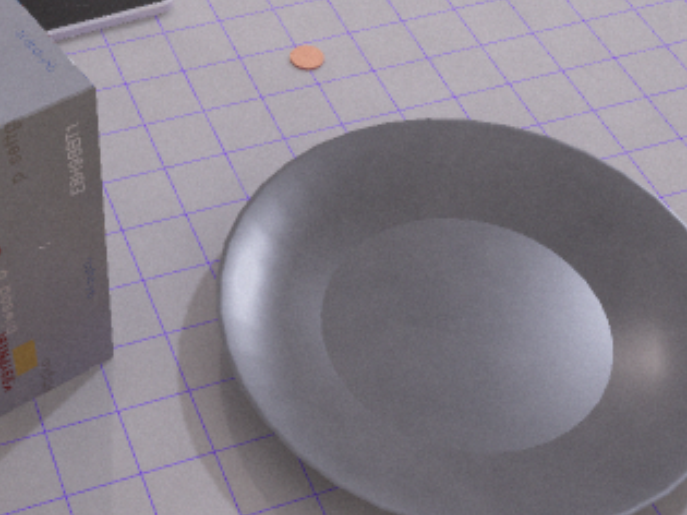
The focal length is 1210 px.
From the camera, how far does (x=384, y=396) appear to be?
54.1 centimetres

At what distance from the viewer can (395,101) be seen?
0.670m

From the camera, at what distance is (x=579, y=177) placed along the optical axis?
619mm

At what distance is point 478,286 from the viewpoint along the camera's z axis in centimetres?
58.7

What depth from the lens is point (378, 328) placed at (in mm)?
565
